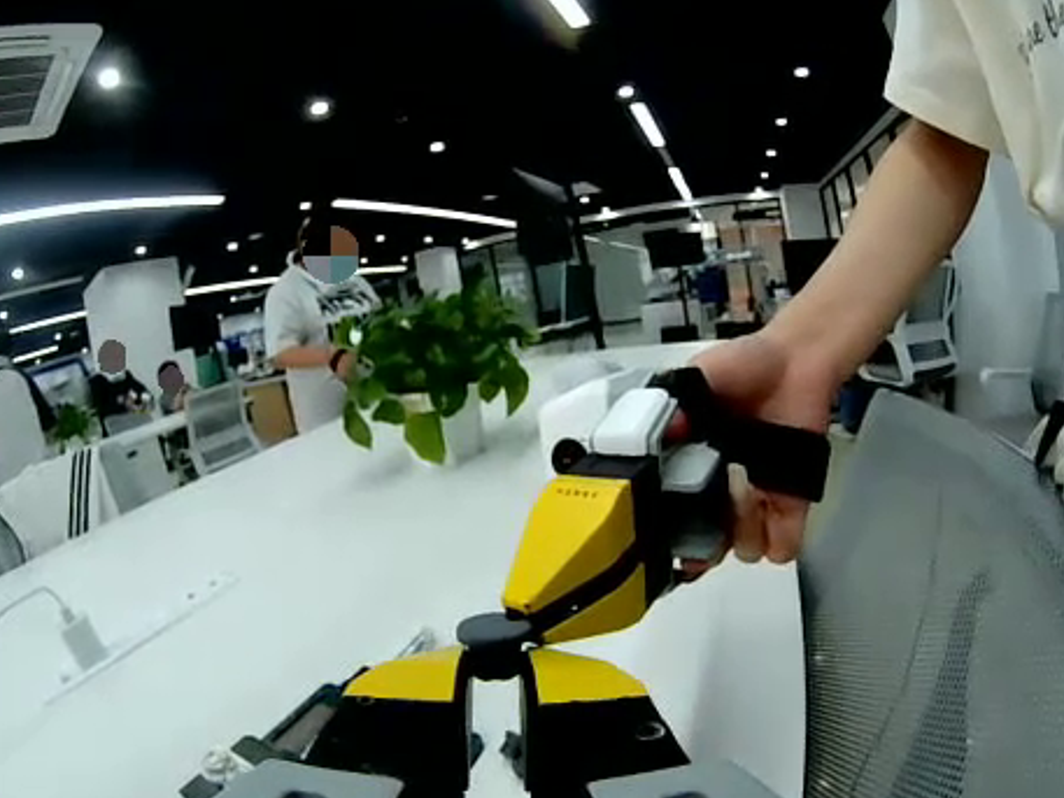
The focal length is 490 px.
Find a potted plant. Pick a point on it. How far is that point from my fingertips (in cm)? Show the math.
Where the fingertips would meet: pixel (498, 672), depth ≈ 11.6 cm
Potted plant: pixel (438, 357), depth ≈ 74.0 cm
Forward = object depth - fingertip depth = 74.0 - 11.6 = 62.4 cm
Right of the fingertips ≈ -7.3 cm
Down from the fingertips ≈ -18.7 cm
Total distance = √(forward² + right² + down²) = √(62.4² + (-7.3)² + (-18.7)²) = 65.5 cm
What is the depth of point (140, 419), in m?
3.322
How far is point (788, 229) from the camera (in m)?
4.822
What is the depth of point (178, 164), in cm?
308.7
